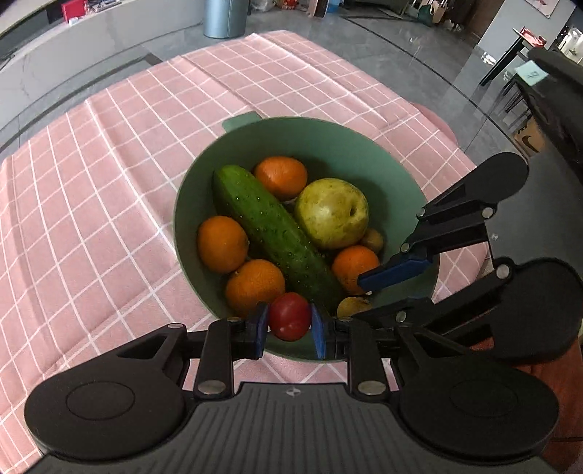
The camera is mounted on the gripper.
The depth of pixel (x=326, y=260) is 23 centimeters.
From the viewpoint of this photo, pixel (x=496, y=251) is 11 centimeters away.
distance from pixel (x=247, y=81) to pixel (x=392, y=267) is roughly 35 centimeters
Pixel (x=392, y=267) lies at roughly 17 centimeters from the camera.
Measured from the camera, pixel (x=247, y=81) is 36 centimeters away.
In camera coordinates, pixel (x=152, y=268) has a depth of 22 centimeters.
